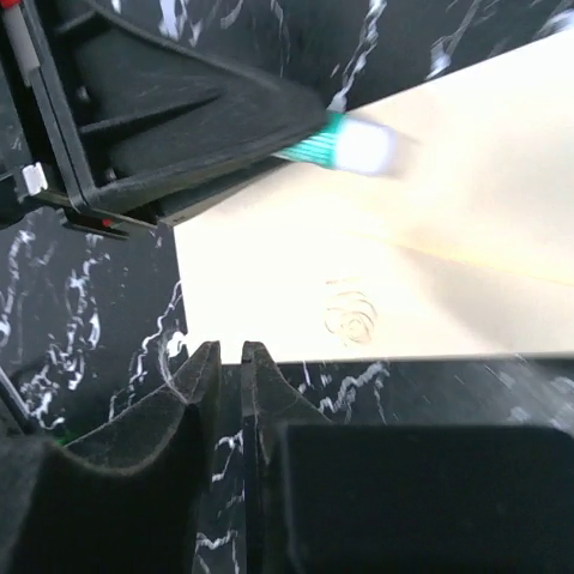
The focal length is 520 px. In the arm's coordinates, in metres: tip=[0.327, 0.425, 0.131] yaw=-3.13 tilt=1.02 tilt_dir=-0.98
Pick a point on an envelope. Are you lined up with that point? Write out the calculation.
Envelope: pixel (467, 257)
Where the gripper would land if lowered vertically: (392, 316)
Error right in the picture ≈ 0.032 m
Error up in the picture ≈ 0.026 m
Picture right, in the arm's axes = (cos(yaw), sin(yaw)) = (cos(-3.13), sin(-3.13)) = (-1.000, -0.012)
Picture up, in the arm's axes = (-sin(yaw), cos(yaw)) = (0.012, -1.000)
Move = error right × picture right + error up × picture up = 0.032 × (-1.000, -0.012) + 0.026 × (0.012, -1.000) = (-0.032, -0.026) m
Target = tip + move = (0.327, 0.425) + (-0.032, -0.026) = (0.295, 0.399) m
Distance to move = √((-0.032)² + (-0.026)²) = 0.041 m
Lined up (within 0.02 m)? 0.041 ≥ 0.02, so no
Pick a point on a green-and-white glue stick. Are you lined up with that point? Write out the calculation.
Green-and-white glue stick: pixel (350, 147)
Where the gripper would land if lowered vertically: (392, 316)
Error right in the picture ≈ 0.011 m (as if seen from straight overhead; perspective puts the point's pixel left of the landing spot)
Error up in the picture ≈ 0.063 m
Picture right, in the arm's axes = (cos(yaw), sin(yaw)) = (cos(-3.13), sin(-3.13)) = (-1.000, -0.012)
Picture up, in the arm's axes = (-sin(yaw), cos(yaw)) = (0.012, -1.000)
Move = error right × picture right + error up × picture up = 0.011 × (-1.000, -0.012) + 0.063 × (0.012, -1.000) = (-0.010, -0.063) m
Target = tip + move = (0.327, 0.425) + (-0.010, -0.063) = (0.317, 0.362) m
Distance to move = √((-0.010)² + (-0.063)²) = 0.064 m
Lined up (within 0.02 m)? 0.064 ≥ 0.02, so no
